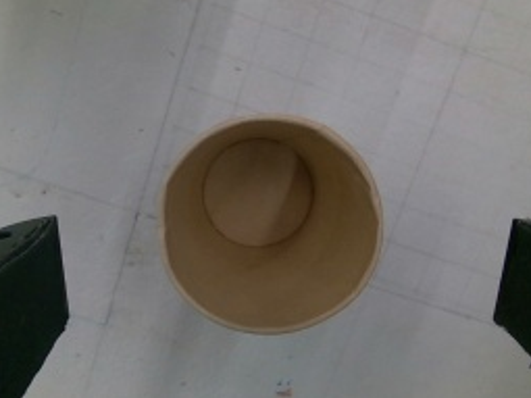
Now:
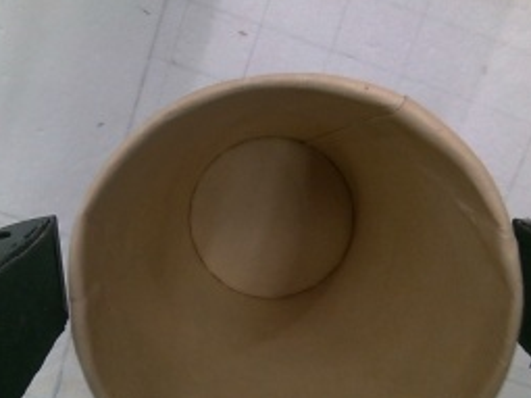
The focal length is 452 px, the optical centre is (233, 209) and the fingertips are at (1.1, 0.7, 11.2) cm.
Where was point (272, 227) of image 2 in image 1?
[258, 199]
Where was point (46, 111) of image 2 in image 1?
[104, 121]
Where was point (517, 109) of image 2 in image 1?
[419, 119]
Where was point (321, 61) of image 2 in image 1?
[291, 87]
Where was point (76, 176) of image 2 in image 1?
[123, 165]
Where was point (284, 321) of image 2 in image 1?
[265, 259]
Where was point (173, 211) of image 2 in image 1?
[196, 187]
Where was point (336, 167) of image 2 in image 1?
[300, 159]
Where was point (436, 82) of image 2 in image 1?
[366, 101]
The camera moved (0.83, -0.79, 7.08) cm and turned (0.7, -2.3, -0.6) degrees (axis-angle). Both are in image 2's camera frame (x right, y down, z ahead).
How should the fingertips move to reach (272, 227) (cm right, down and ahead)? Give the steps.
In image 1: (258, 199)
Lens distortion: small
Without the rotation = (258, 199) rotated by (-0.7, 2.3, 0.6) degrees = (276, 205)
Shift in y = 205 − 227 = -22 px
Pixels from centre = 205 − 209 = -4 px
Depth = (focal length × move down − pixels from centre × move ahead) / shift = (452 × (-0.79) − (-4) × 7.08) / (-22) = (-357.08 − (-28.32)) / (-22) = -328.76 / (-22) = 14.9 cm
Right of the camera = (x − centre x) × depth / focal length = (272 − 233) × 14.9 / 452 = 1.3 cm
Down from the camera = (y − centre y) × depth / focal length = (227 − 209) × 14.9 / 452 = 0.6 cm
From the fingertips = (right, down, depth) − fingertips = (1.3, 0.6, 14.9) − (1.1, 0.7, 11.2) = (0.2, -0.1, 3.7) cm
Would closing now pinch that exact spot? no
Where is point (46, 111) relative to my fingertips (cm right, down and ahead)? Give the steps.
In image 1: (104, 121)
Lens distortion: small
Without the rotation = (104, 121) rotated by (-0.7, 2.3, 0.6) degrees = (125, 126)
Shift in x = 125 − 46 = 79 px
Pixels from centre = 125 − 233 = -108 px
Depth = (focal length × move right − pixels from centre × move ahead) / shift = (452 × 0.83 − (-108) × 7.08) / 79 = (375.16 − (-764.64)) / 79 = 1139.8 / 79 = 14.4 cm
Right of the camera = (x − centre x) × depth / focal length = (46 − 233) × 14.4 / 452 = -6.0 cm
Down from the camera = (y − centre y) × depth / focal length = (111 − 209) × 14.4 / 452 = -3.1 cm
From the fingertips = (right, down, depth) − fingertips = (-6.0, -3.1, 14.4) − (1.1, 0.7, 11.2) = (-7.1, -3.8, 3.2) cm
Would closing now pinch that exact spot? no
